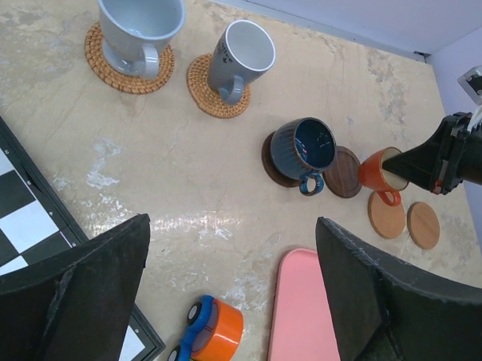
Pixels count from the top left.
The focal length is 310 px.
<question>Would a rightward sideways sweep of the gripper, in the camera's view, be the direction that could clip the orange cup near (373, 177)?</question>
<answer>Yes.</answer>
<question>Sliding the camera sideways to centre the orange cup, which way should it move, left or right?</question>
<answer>Right.</answer>
